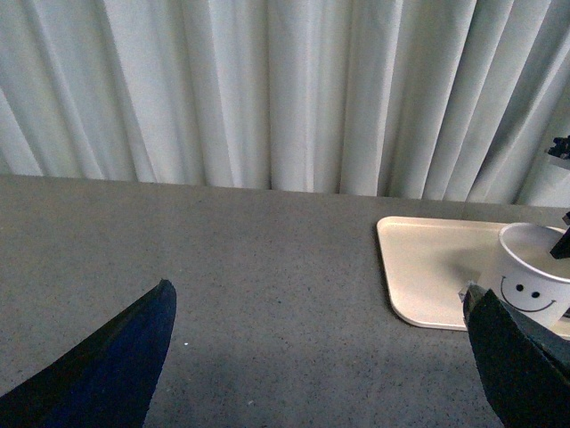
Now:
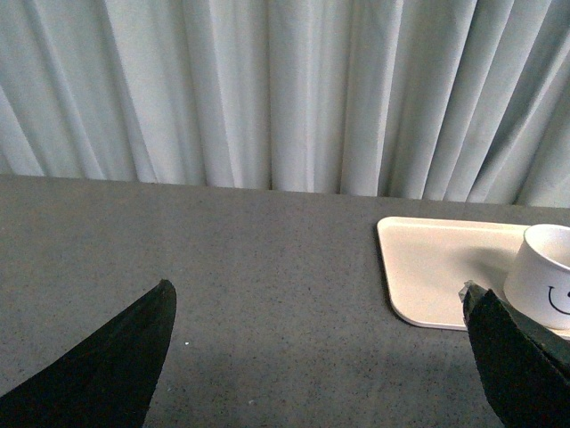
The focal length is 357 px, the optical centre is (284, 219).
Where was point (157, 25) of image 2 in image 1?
[156, 25]
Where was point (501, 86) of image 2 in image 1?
[501, 86]
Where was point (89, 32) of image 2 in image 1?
[88, 32]
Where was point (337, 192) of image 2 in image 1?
[337, 191]
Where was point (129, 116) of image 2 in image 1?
[128, 116]
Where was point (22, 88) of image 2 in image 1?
[21, 88]
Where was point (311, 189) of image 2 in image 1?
[310, 189]
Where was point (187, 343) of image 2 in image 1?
[186, 344]
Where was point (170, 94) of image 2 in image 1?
[169, 94]
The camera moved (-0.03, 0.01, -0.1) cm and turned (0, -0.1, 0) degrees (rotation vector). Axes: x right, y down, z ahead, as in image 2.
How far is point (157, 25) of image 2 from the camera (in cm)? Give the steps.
Match in image 1: (156, 25)
Lens distortion: small
Without the rotation = (156, 25) rotated by (0, 0.1, 0) degrees = (157, 25)
Disparity in x = 157 - 157 = 0 px, too small to triangulate
Depth by eye ≈ 55.8 cm
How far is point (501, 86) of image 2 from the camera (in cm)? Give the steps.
Match in image 1: (501, 86)
Lens distortion: small
Without the rotation = (501, 86) rotated by (0, 0.1, 0) degrees = (502, 86)
Disparity in x = 502 - 501 = 1 px, too small to triangulate
Depth by eye ≈ 52.3 cm
